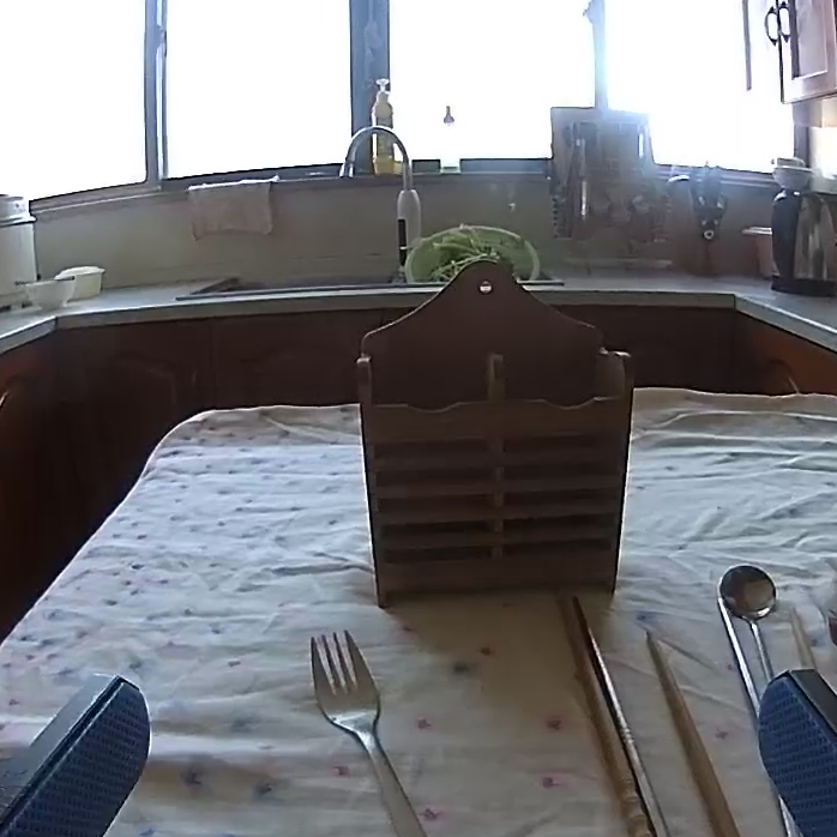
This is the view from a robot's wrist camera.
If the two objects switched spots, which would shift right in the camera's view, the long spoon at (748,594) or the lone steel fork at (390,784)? The lone steel fork.
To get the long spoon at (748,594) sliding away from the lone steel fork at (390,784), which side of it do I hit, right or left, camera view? Left.
